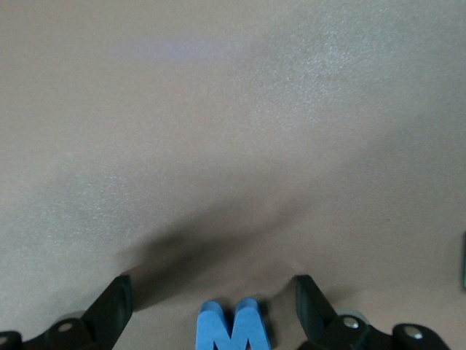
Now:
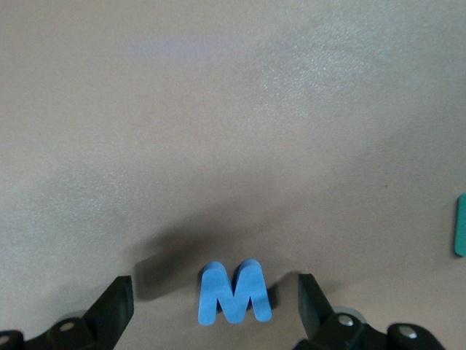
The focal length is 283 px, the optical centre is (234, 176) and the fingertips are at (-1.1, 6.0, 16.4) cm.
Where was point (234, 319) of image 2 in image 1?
out of view
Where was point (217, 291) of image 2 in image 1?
[213, 334]
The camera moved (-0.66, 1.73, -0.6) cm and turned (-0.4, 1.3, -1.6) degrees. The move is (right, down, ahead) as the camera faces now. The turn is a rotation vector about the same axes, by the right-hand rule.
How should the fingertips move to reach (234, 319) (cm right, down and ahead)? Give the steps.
Match in image 1: out of view, so can't triangulate
Depth by eye ≈ 14.4 cm
Right of the camera = (x - centre x) * depth / focal length = (234 - 234) * 14.4 / 283 = 0.0 cm
Down from the camera = (y - centre y) * depth / focal length = (319 - 176) * 14.4 / 283 = 7.3 cm
Offset = (right, down, depth) - fingertips = (0.0, 7.3, 14.4) - (-1.1, 6.0, 16.4) = (1.1, 1.3, -2.0) cm
Is that point where the fingertips would close? maybe
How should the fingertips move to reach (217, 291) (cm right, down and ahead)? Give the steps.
Match in image 1: (213, 334)
Lens distortion: small
Corrected for the turn = (213, 334) rotated by (0.4, -1.3, 1.6) degrees = (202, 331)
Parallax in y = 331 - 291 = 40 px
Pixels from centre = 331 - 176 = 155 px
Depth = (focal length * move down - pixels from centre * move ahead) / parallax = (283 * 1.73 - 155 * (-0.6)) / 40 = (489.59 - (-93)) / 40 = 582.59 / 40 = 14.6 cm
Right of the camera = (x - centre x) * depth / focal length = (217 - 234) * 14.6 / 283 = -0.9 cm
Down from the camera = (y - centre y) * depth / focal length = (291 - 176) * 14.6 / 283 = 5.9 cm
Offset = (right, down, depth) - fingertips = (-0.9, 5.9, 14.6) - (-1.1, 6.0, 16.4) = (0.2, -0.1, -1.8) cm
Is that point where the fingertips would close? yes
